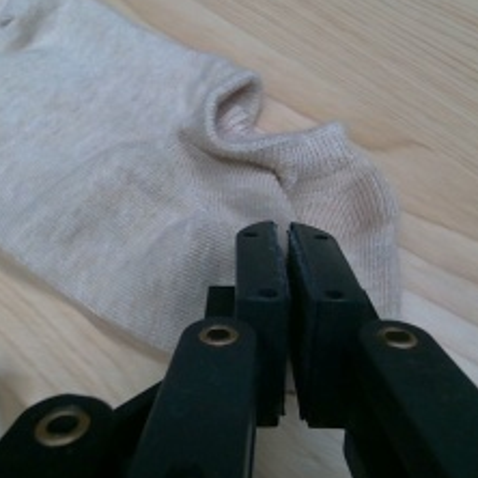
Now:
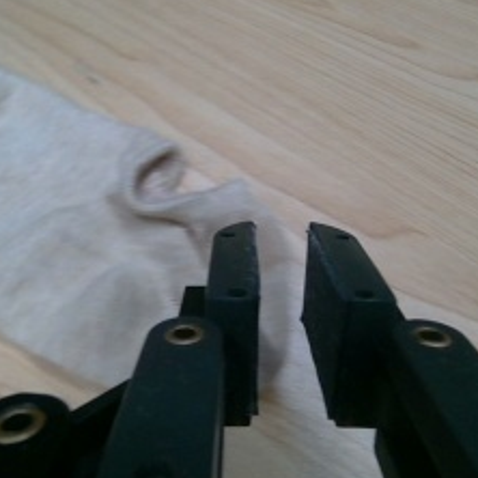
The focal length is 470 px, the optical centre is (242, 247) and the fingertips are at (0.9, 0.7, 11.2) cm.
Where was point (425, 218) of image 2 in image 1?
[429, 130]
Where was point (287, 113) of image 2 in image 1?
[278, 12]
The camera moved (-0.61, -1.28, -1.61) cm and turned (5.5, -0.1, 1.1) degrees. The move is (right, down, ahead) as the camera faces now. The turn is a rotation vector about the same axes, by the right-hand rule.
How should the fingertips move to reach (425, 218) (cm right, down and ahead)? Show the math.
Same point in image 1: (429, 130)
Lens distortion: small
Corrected for the turn = (429, 130) rotated by (-5.5, 0.1, -1.1) degrees = (425, 173)
Disparity in y = 173 - 218 = -45 px
Pixels from centre = 173 - 247 = -74 px
Depth = (focal length * move down - pixels from centre * move ahead) / disparity = (470 * (-1.28) - (-74) * (-1.61)) / (-45) = (-601.6 - 119.14) / (-45) = -720.74 / (-45) = 16.0 cm
Right of the camera = (x - centre x) * depth / focal length = (425 - 242) * 16.0 / 470 = 6.2 cm
Down from the camera = (y - centre y) * depth / focal length = (218 - 247) * 16.0 / 470 = -1.0 cm
From the fingertips = (right, down, depth) - fingertips = (6.2, -1.0, 16.0) - (0.9, 0.7, 11.2) = (5.3, -1.7, 4.8) cm
Is that point where the fingertips would close? no
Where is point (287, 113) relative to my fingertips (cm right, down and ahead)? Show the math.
Same point in image 1: (278, 12)
Lens distortion: small
Corrected for the turn = (278, 12) rotated by (-5.5, 0.1, -1.1) degrees = (273, 65)
Disparity in y = 65 - 113 = -48 px
Pixels from centre = 65 - 247 = -182 px
Depth = (focal length * move down - pixels from centre * move ahead) / disparity = (470 * (-1.28) - (-182) * (-1.61)) / (-48) = (-601.6 - 293.02) / (-48) = -894.62 / (-48) = 18.6 cm
Right of the camera = (x - centre x) * depth / focal length = (287 - 242) * 18.6 / 470 = 1.8 cm
Down from the camera = (y - centre y) * depth / focal length = (113 - 247) * 18.6 / 470 = -5.3 cm
From the fingertips = (right, down, depth) - fingertips = (1.8, -5.3, 18.6) - (0.9, 0.7, 11.2) = (0.9, -6.0, 7.4) cm
Is that point where the fingertips would close? no
